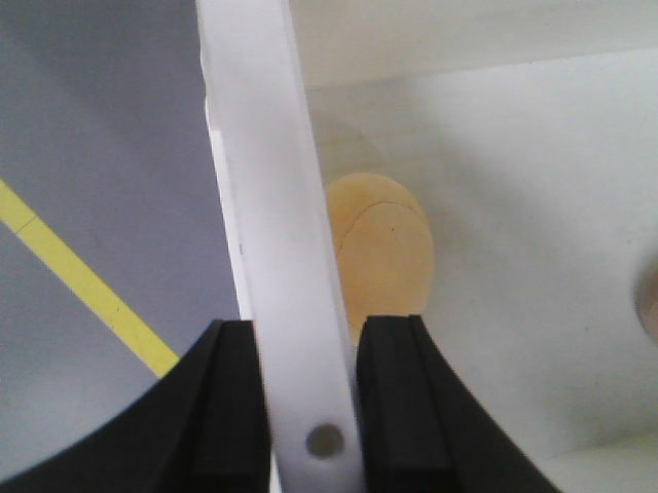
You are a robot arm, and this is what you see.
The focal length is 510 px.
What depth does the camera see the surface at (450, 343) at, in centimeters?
32.1 cm
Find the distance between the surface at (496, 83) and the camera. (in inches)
14.1 in
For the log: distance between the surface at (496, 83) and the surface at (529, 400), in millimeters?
213 mm
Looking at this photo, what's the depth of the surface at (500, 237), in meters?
0.343 m
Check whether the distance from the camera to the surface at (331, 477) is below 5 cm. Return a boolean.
false
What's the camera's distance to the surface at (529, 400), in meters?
0.321 m
